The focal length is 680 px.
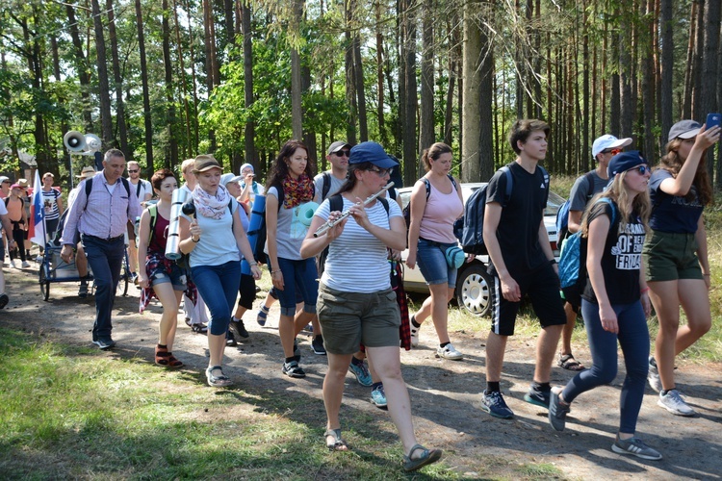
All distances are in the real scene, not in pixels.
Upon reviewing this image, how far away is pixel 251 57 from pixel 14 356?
48.7ft

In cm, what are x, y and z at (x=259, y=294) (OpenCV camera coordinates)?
(-159, 85, 1066)

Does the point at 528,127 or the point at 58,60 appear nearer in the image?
the point at 528,127

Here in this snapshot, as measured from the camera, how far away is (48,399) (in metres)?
5.39

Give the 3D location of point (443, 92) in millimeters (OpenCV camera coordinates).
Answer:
(4465, -8016, 37031)

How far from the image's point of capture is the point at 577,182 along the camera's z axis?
231 inches

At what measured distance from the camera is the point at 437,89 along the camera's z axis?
128 ft

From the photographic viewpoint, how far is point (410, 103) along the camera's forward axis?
19000 millimetres

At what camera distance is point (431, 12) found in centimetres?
1121

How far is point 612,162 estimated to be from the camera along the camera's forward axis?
4262 mm

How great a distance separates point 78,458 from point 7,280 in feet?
34.5

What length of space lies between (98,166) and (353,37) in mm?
4964

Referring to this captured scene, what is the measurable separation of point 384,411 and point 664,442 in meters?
1.95

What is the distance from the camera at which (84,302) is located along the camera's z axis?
10.8 metres

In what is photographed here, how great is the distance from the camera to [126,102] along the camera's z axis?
38.1 metres

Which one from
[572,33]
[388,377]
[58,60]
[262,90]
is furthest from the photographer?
[58,60]

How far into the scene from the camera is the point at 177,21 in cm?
3609

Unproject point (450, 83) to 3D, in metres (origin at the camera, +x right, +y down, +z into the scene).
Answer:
(3.65, -6.45, 27.97)

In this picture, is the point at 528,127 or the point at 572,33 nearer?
the point at 528,127

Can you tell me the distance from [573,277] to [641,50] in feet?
36.7

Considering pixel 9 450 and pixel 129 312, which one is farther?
pixel 129 312

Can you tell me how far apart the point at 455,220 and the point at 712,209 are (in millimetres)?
10738

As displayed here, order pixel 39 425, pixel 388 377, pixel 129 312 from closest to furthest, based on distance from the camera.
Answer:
pixel 388 377
pixel 39 425
pixel 129 312
